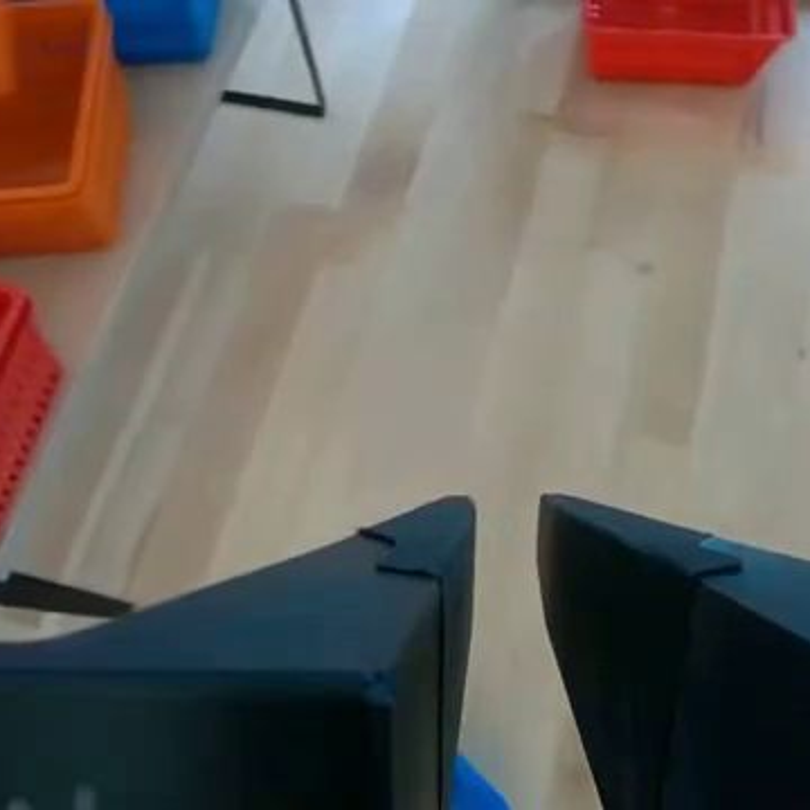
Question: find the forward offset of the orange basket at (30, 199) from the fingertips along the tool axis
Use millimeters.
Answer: About 237 millimeters.

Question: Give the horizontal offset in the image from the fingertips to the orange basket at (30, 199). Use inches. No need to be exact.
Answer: 8 inches left, more or less.

